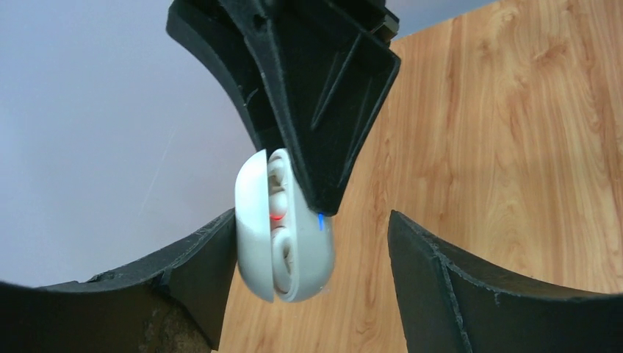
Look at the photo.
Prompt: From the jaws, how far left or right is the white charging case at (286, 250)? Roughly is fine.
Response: 1 centimeter to the left

